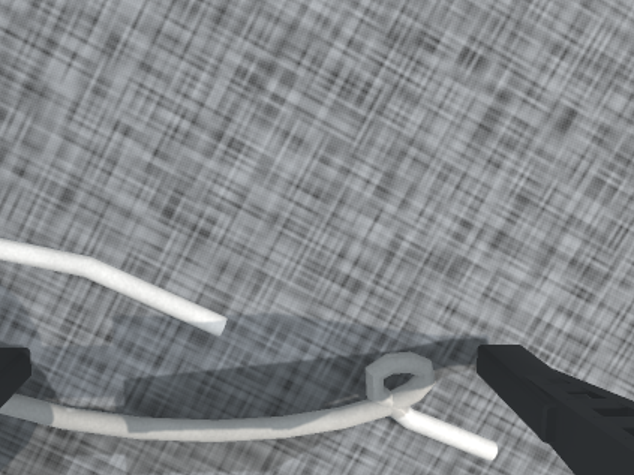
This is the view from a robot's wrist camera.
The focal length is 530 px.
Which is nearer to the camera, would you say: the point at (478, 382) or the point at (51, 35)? The point at (51, 35)
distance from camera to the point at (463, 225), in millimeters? About 132 millimetres
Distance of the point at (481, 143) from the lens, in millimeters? About 129 millimetres
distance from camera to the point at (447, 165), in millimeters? About 128 millimetres
